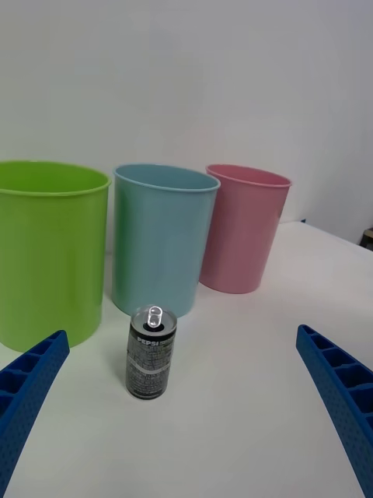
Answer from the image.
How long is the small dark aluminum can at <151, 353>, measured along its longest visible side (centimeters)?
The physical length of the small dark aluminum can at <151, 353> comes to roughly 11.4 centimeters.
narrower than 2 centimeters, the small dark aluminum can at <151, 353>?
no
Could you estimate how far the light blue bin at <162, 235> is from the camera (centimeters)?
The image puts the light blue bin at <162, 235> at a depth of 43.6 centimeters.
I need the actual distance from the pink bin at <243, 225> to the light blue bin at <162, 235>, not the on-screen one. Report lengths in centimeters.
The pink bin at <243, 225> and the light blue bin at <162, 235> are 17.7 centimeters apart.
